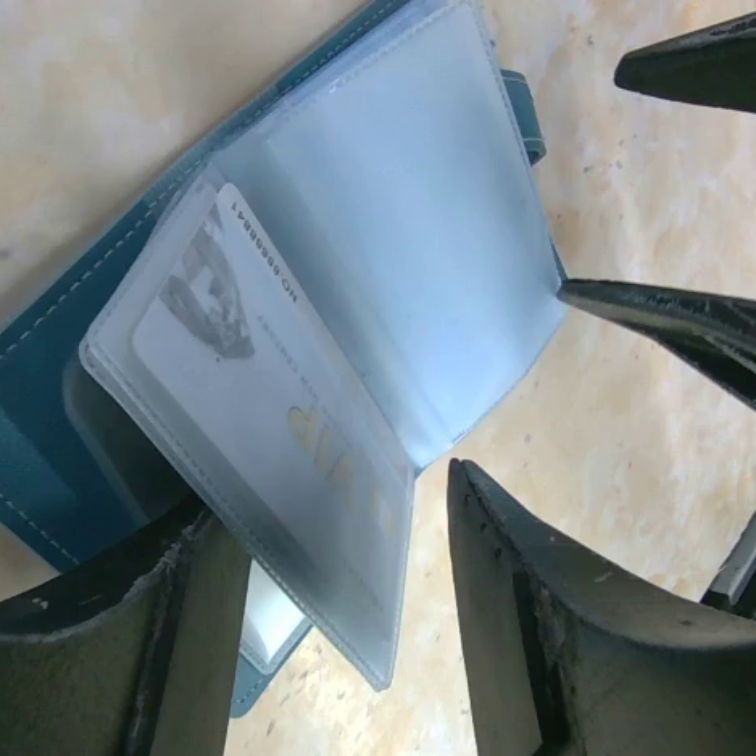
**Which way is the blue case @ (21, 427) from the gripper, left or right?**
Left

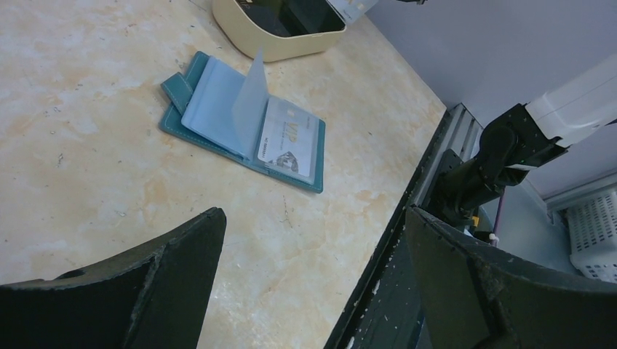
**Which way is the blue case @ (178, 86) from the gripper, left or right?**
Left

